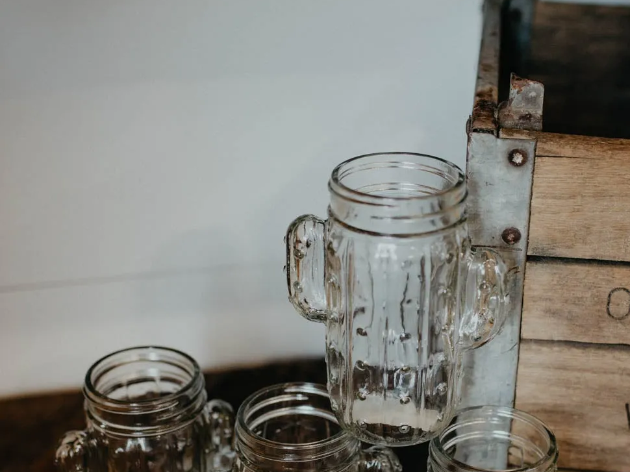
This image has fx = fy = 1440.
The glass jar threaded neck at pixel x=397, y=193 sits 713 mm from the camera.
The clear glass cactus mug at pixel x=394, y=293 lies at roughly 680 mm from the camera.
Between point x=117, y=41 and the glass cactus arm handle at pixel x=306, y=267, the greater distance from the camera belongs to point x=117, y=41.
